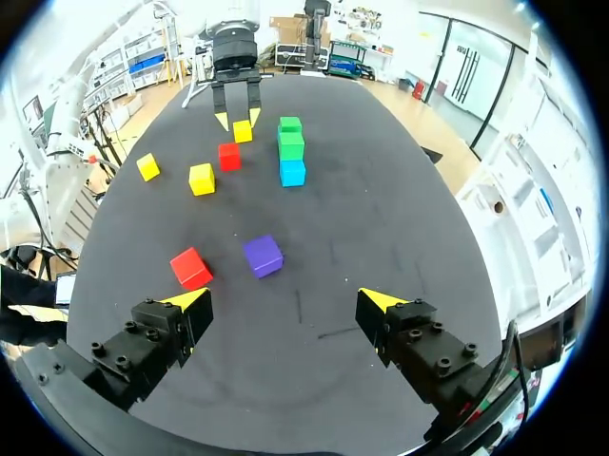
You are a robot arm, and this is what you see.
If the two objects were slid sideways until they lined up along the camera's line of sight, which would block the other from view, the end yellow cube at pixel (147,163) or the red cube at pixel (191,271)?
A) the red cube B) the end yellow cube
A

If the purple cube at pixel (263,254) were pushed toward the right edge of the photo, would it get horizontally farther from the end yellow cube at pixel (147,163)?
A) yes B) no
A

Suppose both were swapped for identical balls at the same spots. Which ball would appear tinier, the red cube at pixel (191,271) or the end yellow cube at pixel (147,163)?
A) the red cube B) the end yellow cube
B

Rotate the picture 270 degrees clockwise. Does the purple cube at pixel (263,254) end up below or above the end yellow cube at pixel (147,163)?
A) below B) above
B

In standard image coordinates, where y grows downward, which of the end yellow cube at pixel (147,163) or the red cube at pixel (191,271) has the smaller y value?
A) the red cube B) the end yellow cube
B

